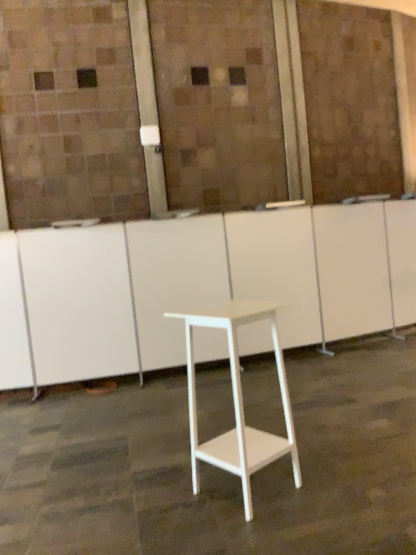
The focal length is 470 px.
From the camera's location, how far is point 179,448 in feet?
12.2

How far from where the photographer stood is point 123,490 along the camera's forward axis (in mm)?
3141

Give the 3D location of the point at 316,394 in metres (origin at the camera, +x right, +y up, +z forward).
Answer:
(1.08, -1.21, 4.59)

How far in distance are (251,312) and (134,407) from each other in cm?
242

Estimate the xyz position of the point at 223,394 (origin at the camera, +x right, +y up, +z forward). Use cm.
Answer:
(17, -129, 487)

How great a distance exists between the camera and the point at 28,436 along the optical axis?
4.31m

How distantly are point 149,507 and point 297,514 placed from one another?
2.96ft

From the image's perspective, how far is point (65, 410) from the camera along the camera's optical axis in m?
4.93

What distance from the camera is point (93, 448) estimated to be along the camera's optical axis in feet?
12.7

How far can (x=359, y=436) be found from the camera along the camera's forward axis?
142 inches

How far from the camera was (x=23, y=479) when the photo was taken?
3443 millimetres

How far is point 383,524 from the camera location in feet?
8.21

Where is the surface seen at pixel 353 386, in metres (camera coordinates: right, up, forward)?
(1.49, -1.17, 4.75)

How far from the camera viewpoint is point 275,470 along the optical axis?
10.5ft

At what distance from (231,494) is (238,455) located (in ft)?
1.03
